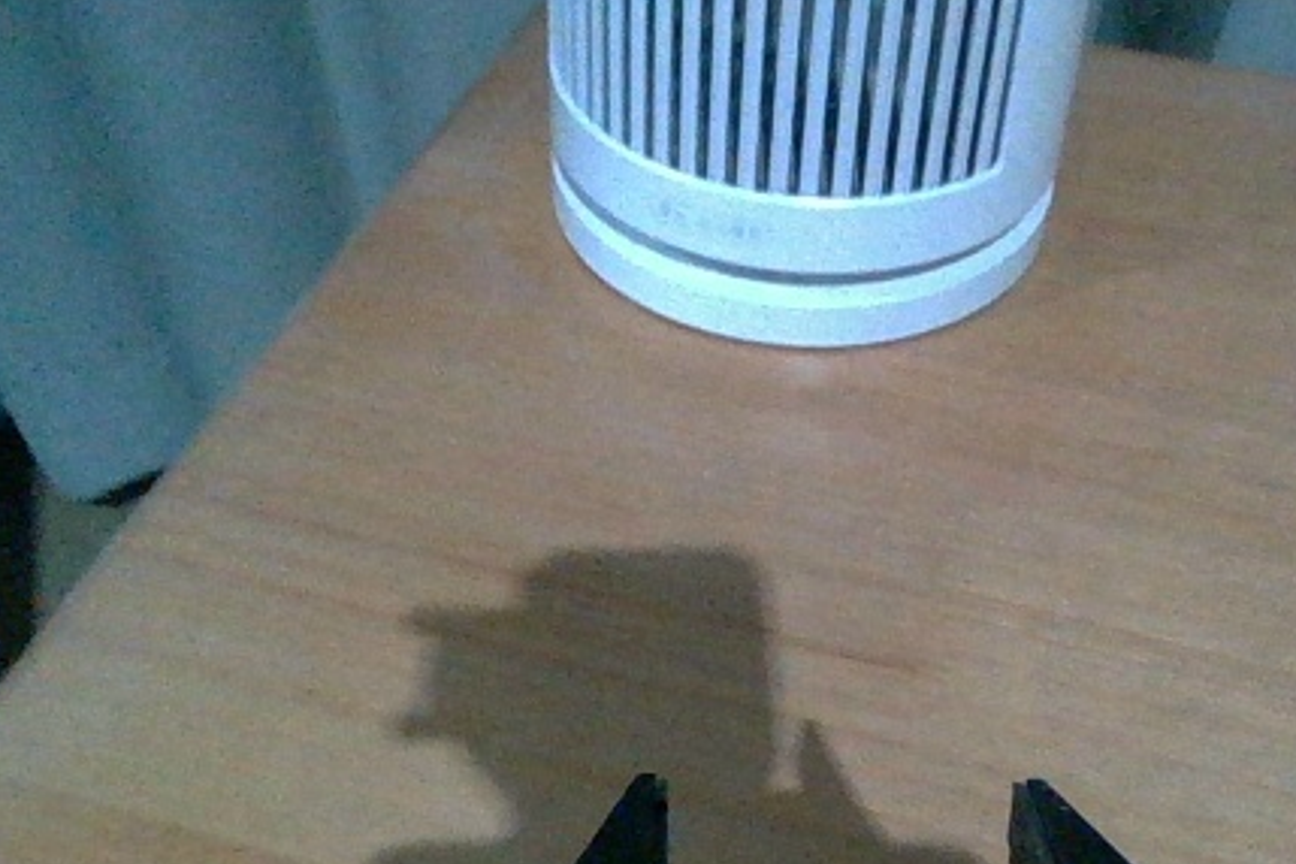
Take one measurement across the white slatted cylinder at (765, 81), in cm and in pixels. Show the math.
True size ≈ 11.2 cm
Edge pixels: (554, 81), (1070, 81)
Apparent size = 1070 - 554 = 516 px
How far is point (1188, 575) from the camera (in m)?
0.239
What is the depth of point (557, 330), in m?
0.279
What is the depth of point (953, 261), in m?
0.271
